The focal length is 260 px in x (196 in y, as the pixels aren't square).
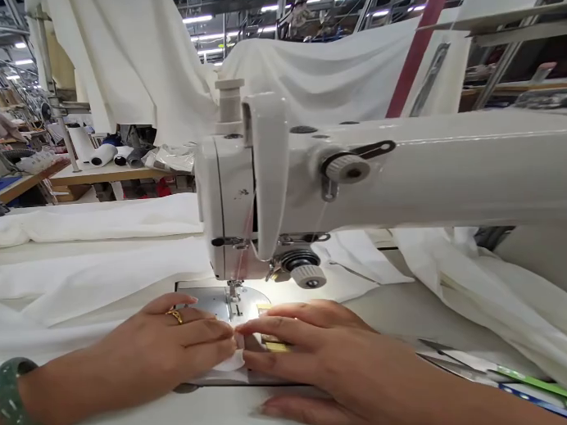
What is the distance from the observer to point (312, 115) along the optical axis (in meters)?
0.775

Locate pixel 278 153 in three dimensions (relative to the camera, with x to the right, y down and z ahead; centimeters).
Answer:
(-0.3, -2.9, 10.0)

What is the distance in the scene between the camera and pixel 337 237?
16.04 inches

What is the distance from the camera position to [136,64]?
595 millimetres

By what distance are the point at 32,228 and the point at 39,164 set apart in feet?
2.111

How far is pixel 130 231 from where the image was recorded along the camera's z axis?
0.350 meters

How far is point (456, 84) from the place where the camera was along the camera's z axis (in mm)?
784

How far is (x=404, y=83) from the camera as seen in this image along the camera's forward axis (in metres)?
0.638

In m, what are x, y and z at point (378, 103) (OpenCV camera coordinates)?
(0.224, -0.377, 0.826)

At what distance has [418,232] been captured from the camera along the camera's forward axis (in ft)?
1.170

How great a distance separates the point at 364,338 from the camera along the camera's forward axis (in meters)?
0.207

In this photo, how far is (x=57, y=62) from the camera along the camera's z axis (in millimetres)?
579

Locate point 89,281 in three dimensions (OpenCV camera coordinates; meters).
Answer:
(-0.203, 0.102, 0.224)

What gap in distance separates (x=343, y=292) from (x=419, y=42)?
2.020 ft
